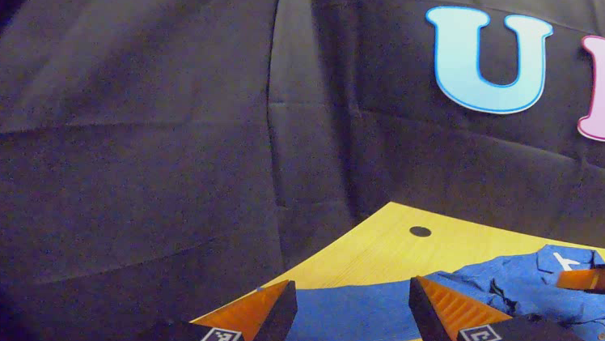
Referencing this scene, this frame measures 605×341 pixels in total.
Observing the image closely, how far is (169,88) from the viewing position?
0.51 meters

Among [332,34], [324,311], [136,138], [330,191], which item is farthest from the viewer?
[330,191]

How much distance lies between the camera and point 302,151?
2.503 ft

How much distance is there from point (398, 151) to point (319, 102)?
0.28 m

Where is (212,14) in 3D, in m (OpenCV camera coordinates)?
(-0.253, -0.441, 0.518)

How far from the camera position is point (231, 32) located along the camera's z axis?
0.57 meters

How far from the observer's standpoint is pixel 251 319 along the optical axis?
98 millimetres

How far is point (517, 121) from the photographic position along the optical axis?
1.450 feet

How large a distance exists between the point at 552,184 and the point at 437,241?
35.7cm

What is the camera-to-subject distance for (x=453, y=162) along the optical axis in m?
0.59

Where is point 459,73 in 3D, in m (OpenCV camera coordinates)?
(0.367, -0.272, 0.500)

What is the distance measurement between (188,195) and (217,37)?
44.4 cm

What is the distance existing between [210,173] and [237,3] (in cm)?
52.0

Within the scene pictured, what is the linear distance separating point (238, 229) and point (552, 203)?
2.791 ft

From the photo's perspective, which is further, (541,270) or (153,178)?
(153,178)

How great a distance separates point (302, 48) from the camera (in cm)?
68.9

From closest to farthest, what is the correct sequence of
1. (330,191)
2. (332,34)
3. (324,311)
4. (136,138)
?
(324,311), (136,138), (332,34), (330,191)

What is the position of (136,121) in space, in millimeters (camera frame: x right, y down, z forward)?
(-368, -116, 469)

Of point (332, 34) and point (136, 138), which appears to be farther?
point (332, 34)

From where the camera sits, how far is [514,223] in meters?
0.51

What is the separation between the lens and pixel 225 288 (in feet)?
2.17

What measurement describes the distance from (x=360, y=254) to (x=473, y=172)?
38.7 centimetres
